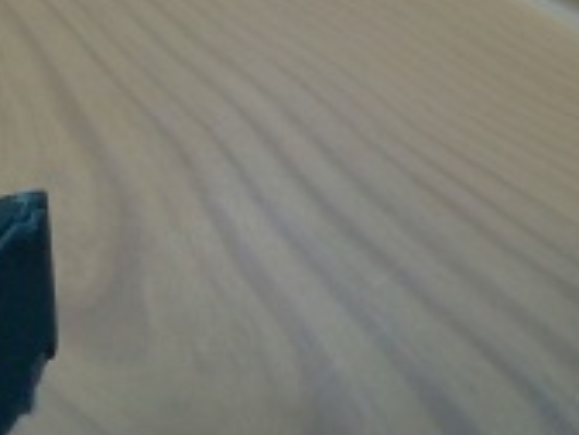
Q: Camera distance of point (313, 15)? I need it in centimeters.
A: 20 cm from the camera.
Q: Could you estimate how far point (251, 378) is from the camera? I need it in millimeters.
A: Maybe 140 mm.
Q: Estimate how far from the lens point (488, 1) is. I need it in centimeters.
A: About 20 cm.
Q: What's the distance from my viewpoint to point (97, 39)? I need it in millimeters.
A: The depth is 199 mm.
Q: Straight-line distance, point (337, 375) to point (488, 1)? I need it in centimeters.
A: My estimate is 11 cm.
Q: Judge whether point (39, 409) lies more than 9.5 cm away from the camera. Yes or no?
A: Yes.
